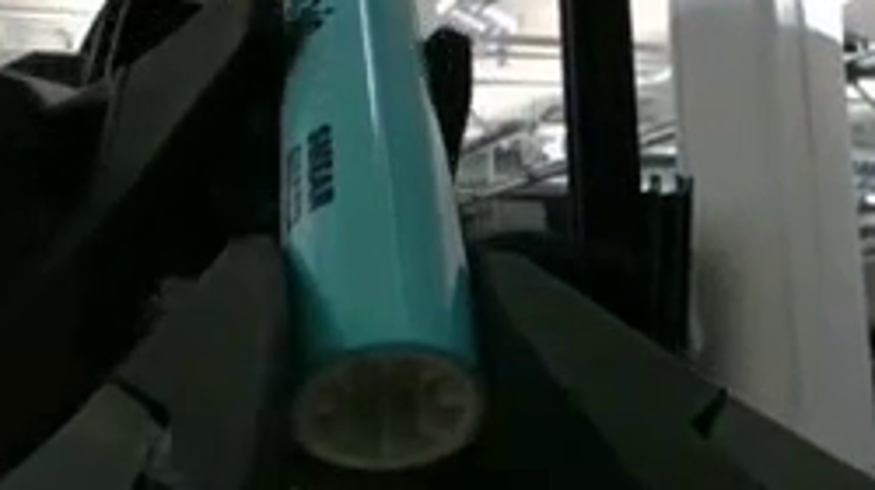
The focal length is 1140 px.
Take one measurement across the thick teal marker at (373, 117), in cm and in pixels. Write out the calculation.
Real span ≈ 1.5 cm
Opposite edges: (285, 122), (431, 114)
Span in the image = sqrt((431 - 285)^2 + (122 - 114)^2) = 146 px
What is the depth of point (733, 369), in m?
3.974
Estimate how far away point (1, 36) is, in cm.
515.9
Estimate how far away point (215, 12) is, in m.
0.135
